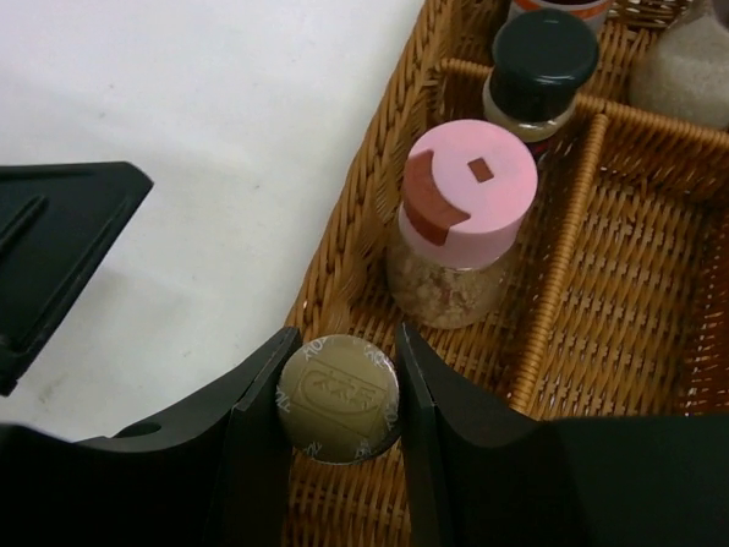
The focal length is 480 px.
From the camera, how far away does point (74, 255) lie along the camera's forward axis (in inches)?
5.80

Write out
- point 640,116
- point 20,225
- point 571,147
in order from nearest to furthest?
1. point 20,225
2. point 640,116
3. point 571,147

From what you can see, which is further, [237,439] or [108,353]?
[108,353]

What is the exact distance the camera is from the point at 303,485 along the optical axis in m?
0.239

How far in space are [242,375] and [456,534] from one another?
0.056m

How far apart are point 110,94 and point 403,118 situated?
22.5 centimetres

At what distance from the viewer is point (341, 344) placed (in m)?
0.108

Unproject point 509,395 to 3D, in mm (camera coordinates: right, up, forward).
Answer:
(63, -53, 207)

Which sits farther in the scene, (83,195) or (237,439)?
(83,195)

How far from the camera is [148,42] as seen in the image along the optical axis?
34.9cm

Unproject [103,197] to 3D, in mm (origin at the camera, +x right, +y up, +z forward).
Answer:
(-87, 25, 159)

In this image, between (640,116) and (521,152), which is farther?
(640,116)

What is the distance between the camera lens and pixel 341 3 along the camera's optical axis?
346 millimetres

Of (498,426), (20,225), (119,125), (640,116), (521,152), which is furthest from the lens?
(119,125)

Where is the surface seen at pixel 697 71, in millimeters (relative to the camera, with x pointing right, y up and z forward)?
(170, 103, 243)

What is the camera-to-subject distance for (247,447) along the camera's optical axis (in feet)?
0.279

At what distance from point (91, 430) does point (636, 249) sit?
322mm

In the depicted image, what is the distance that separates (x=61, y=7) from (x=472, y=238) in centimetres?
38.7

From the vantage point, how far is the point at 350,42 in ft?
1.099

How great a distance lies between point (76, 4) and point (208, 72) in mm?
133

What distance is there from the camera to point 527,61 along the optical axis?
0.186 m

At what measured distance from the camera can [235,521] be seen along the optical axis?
0.077 metres

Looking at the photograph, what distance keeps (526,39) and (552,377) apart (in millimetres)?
162
